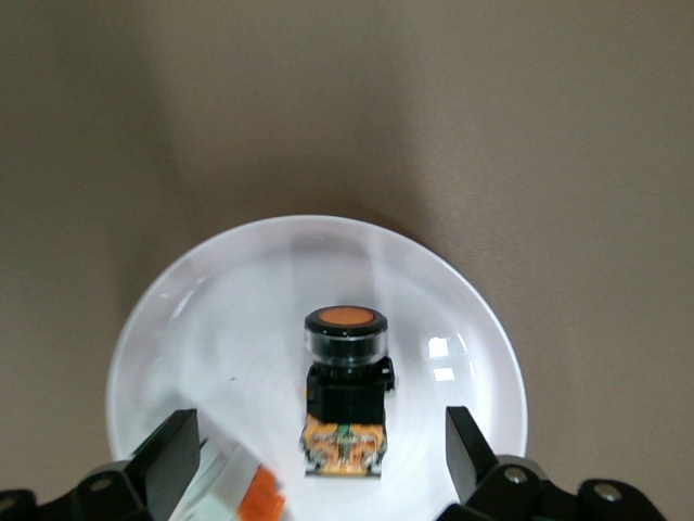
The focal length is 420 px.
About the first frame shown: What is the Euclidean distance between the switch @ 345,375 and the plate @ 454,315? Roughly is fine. 5 cm.
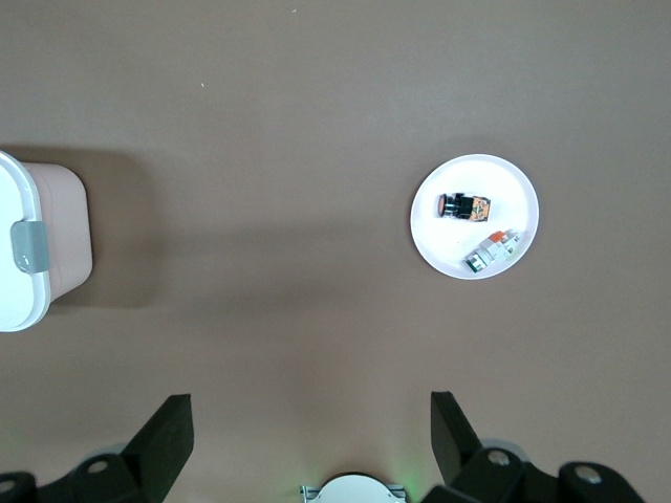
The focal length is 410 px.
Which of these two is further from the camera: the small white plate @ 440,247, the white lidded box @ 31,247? The small white plate.
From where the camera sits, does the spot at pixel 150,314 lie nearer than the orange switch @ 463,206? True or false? False.
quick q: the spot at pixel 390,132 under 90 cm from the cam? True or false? True.
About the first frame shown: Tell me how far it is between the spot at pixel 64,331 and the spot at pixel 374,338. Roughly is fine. 15 cm.
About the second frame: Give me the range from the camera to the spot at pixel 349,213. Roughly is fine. 62 cm.
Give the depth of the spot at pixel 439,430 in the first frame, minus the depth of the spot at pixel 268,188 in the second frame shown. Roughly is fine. -43 cm.
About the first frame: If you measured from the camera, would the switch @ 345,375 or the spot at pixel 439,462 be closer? The switch @ 345,375.
